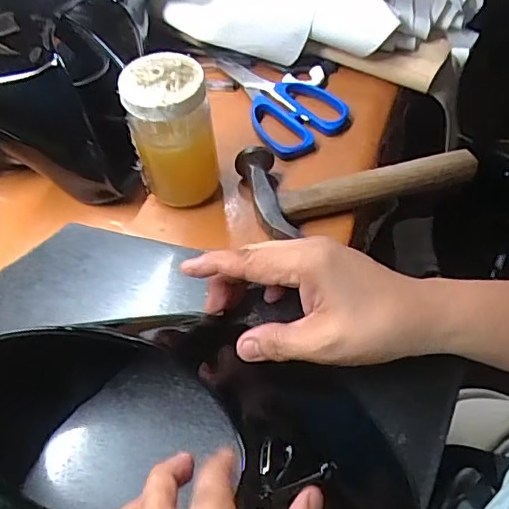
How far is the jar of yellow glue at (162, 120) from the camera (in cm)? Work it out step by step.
Edge pixels: (154, 53), (189, 207)
Actual size parallel to the image plane ≈ 12.2 cm
Apparent size = √((189 − 154)² + (207 − 53)²) = 158 px
Focal length ≈ 530 px
Depth = focal length × actual size ÷ apparent size = 530 × 12.2 ÷ 158 = 40.9 cm
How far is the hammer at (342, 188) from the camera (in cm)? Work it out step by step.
Edge pixels: (235, 167), (476, 172)
Actual size parallel to the image plane ≈ 20.3 cm
Apparent size = √((476 − 235)² + (172 − 167)²) = 241 px
Depth = focal length × actual size ÷ apparent size = 530 × 20.3 ÷ 241 = 44.6 cm
